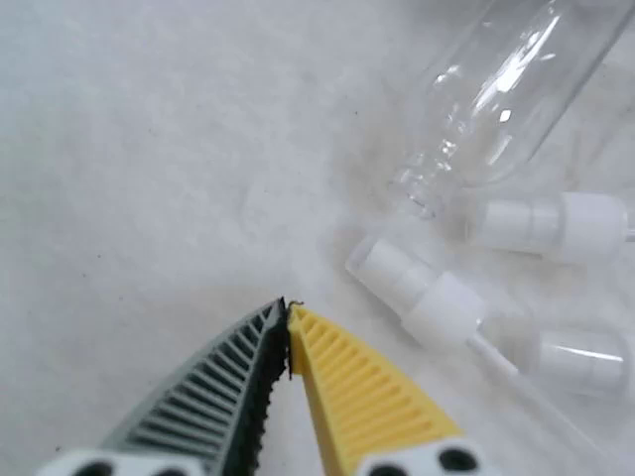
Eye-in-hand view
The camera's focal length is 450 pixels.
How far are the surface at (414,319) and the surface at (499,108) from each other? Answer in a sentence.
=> My estimate is 3.2 in.
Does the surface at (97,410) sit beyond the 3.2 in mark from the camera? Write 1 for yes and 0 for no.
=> 1
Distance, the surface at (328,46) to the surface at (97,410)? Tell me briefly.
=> 6.2 in
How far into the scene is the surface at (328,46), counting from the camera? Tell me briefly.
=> Approximately 6.8 in.
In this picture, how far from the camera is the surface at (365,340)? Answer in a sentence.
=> The surface at (365,340) sits about 5.8 in away.
